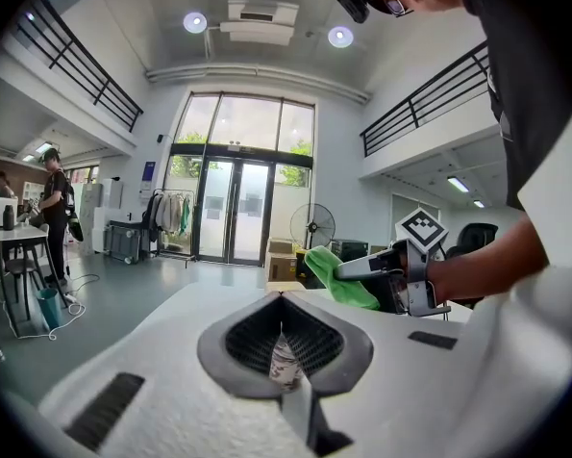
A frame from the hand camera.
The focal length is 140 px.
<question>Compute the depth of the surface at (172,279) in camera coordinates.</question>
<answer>around 1.93 meters</answer>
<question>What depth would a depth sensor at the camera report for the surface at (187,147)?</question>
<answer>around 2.82 meters</answer>
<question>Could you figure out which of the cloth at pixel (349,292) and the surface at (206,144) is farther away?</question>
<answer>the surface at (206,144)</answer>
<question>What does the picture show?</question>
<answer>A wide-angle gripper view of a high-ceilinged room with tall glass doors, a clothes rack, a fan, a person standing on the left, and an arm on the right with a gripper device holding a cloth.</answer>
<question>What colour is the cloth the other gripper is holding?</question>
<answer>Bright green</answer>
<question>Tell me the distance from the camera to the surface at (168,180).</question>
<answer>around 2.82 meters</answer>
